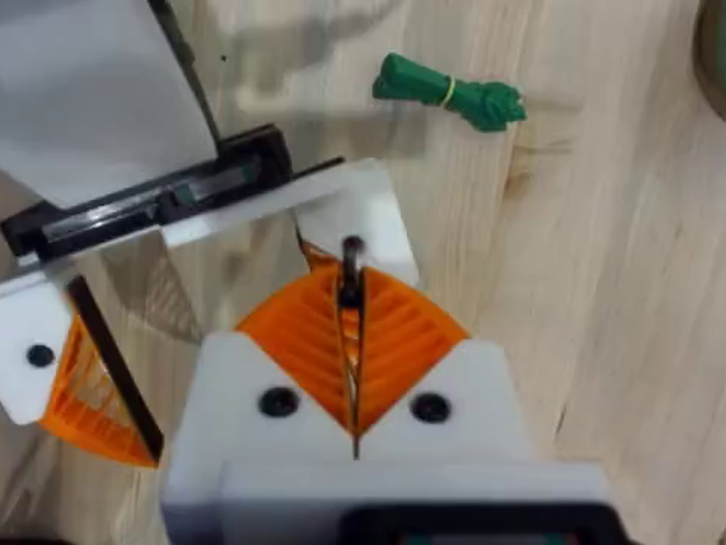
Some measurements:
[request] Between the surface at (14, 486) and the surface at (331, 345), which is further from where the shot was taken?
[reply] the surface at (14, 486)
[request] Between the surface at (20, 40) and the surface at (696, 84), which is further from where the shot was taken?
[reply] the surface at (696, 84)
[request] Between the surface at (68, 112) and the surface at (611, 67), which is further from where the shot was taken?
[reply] the surface at (611, 67)
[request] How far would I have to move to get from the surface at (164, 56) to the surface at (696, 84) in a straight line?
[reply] 0.411 m
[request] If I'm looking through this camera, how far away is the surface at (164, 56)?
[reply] 0.136 m
